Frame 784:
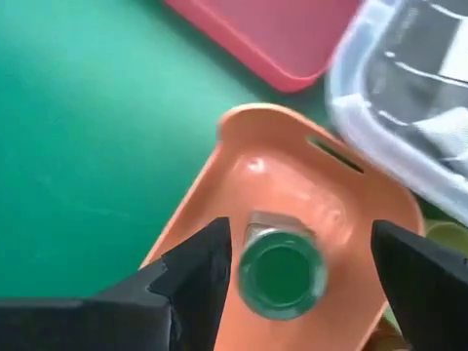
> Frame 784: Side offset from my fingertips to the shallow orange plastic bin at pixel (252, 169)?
0.029 meters to the left
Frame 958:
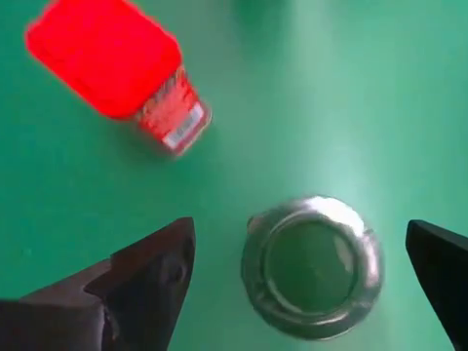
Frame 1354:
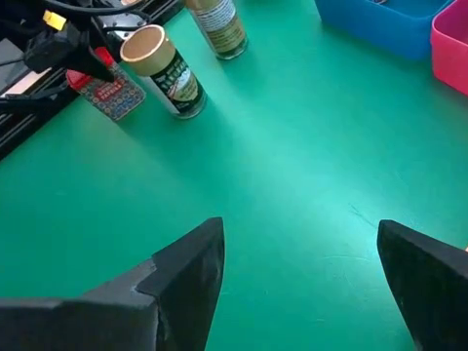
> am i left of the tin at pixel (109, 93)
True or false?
false
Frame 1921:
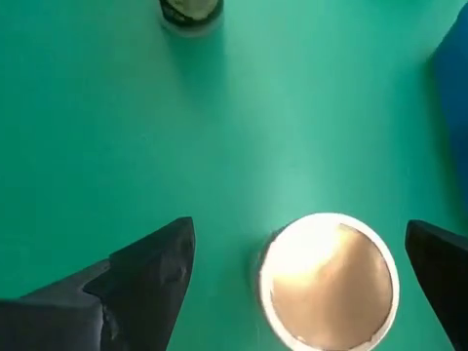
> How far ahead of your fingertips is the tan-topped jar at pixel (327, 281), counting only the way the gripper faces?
roughly 0.012 meters
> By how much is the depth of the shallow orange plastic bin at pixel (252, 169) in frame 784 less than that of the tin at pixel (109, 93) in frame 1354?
0.195 meters
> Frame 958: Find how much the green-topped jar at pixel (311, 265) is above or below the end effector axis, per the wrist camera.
0.006 meters down
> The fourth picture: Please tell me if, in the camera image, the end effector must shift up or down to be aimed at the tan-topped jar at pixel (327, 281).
down
